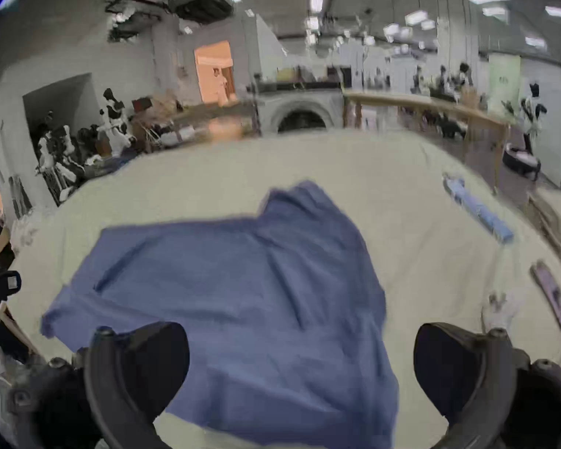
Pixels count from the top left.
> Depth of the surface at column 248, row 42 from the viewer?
4.34 metres
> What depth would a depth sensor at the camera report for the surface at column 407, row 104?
1.09 metres
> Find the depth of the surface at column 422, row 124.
3.67 metres
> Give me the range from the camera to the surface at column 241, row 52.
4.53 metres
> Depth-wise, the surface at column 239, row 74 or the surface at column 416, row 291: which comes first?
the surface at column 416, row 291
